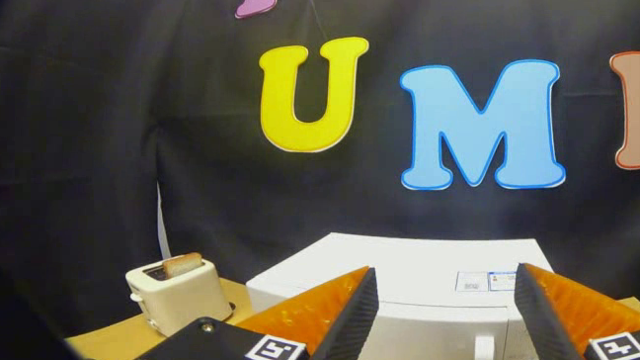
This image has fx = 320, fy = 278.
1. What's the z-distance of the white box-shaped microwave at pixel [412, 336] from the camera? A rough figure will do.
That's 13 inches.
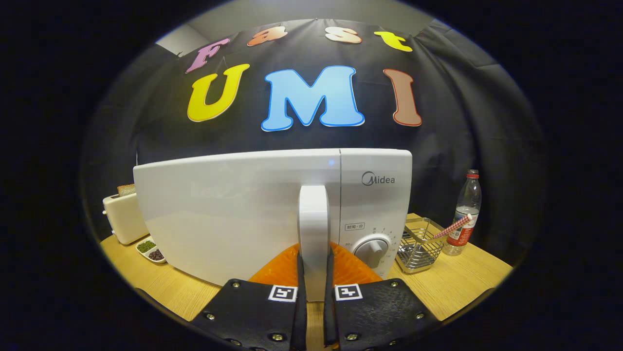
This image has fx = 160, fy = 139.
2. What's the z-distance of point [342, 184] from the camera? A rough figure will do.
That's 5 inches.
